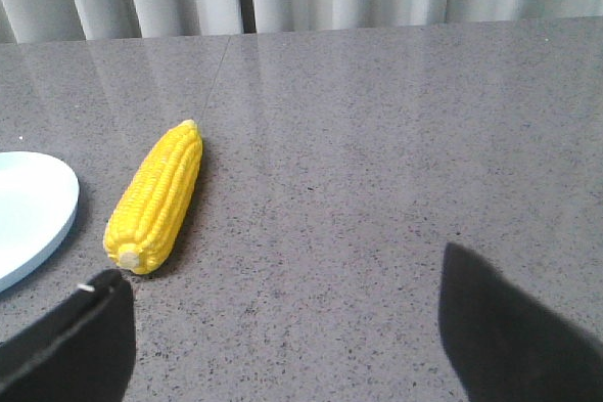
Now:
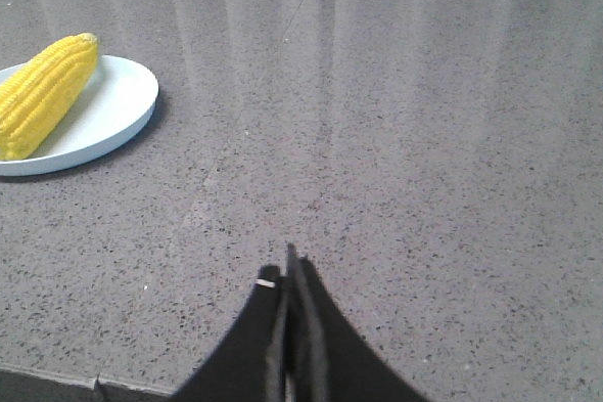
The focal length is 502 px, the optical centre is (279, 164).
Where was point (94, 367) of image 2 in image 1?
out of view
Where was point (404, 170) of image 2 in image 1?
[338, 251]
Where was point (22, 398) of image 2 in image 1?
out of view
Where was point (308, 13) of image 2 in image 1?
[230, 69]
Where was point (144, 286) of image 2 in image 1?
out of view
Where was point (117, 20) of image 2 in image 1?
[31, 98]
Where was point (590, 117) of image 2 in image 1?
[507, 165]
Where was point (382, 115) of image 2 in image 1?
[312, 186]
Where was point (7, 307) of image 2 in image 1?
out of view
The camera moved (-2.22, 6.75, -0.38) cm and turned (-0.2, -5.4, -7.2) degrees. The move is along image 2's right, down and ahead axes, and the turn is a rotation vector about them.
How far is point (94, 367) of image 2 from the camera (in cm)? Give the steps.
Same point in image 1: out of view, so can't triangulate
Depth ≈ 25.6 cm
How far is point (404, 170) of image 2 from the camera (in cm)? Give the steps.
Same point in image 1: (338, 251)
Lens distortion: small
With the camera's turn undone = (338, 251) rotated by (0.2, 5.4, 7.2) degrees = (375, 260)
Disparity in y = 260 - 170 = 90 px
Pixels from centre = 260 - 164 = 96 px
Depth = (focal length * move down - pixels from centre * move ahead) / disparity = (502 * 6.75 - 96 * (-0.38)) / 90 = (3388.5 - (-36.48)) / 90 = 3424.98 / 90 = 38.1 cm
